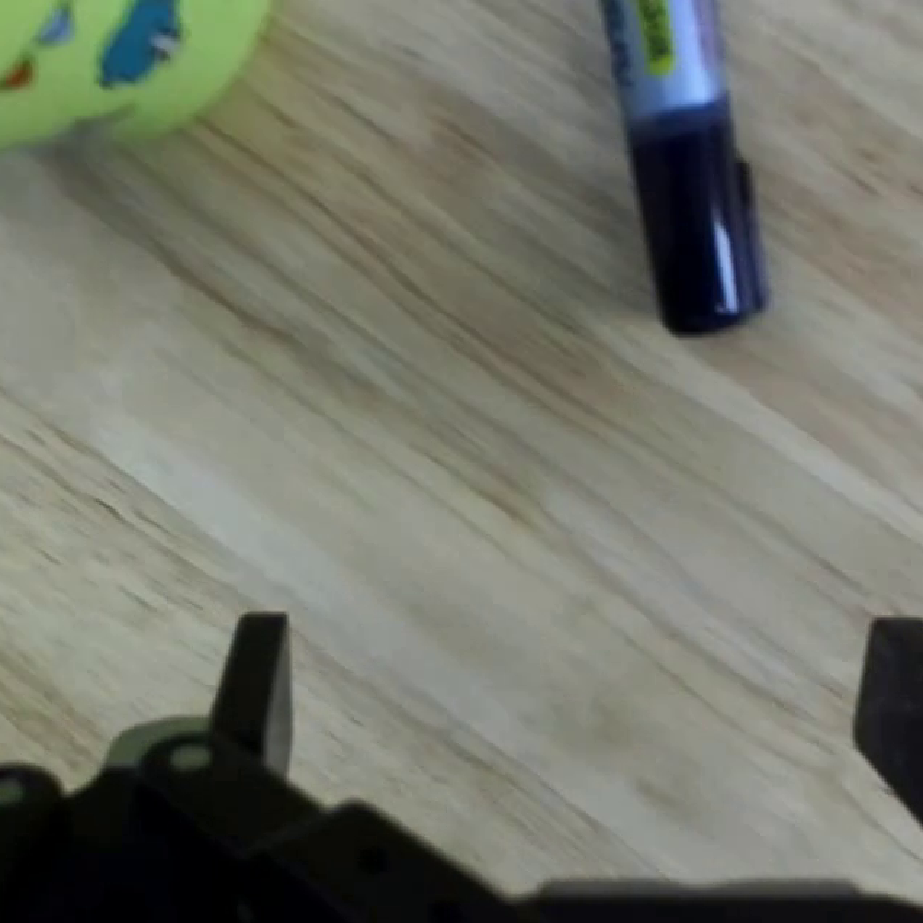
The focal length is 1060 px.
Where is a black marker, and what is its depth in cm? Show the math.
Position in the image: (697, 198)
Endpoints: (633, 171), (735, 151)
Span in the image = √((735 − 633)² + (171 − 151)²) = 104 px
True span ≈ 1.7 cm
Depth = focal length × true span ÷ span in the image = 1060 × 1.7 ÷ 104 = 17.3 cm
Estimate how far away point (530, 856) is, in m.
0.263
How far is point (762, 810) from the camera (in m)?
0.238
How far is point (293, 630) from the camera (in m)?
0.261
